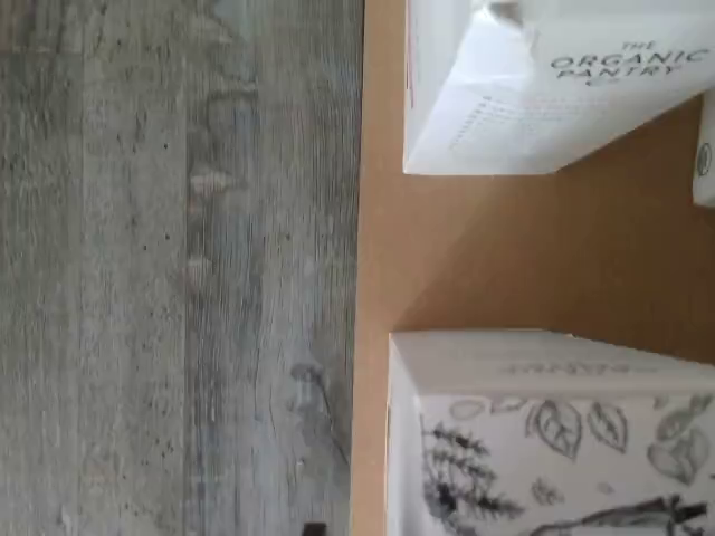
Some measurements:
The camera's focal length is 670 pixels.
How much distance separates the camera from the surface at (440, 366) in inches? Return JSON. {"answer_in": 5.9}
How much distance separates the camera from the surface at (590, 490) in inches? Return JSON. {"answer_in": 4.3}
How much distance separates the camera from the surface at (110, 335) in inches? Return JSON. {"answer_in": 14.3}
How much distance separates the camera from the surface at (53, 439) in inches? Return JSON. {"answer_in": 14.3}
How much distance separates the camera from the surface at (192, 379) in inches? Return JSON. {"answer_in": 14.4}
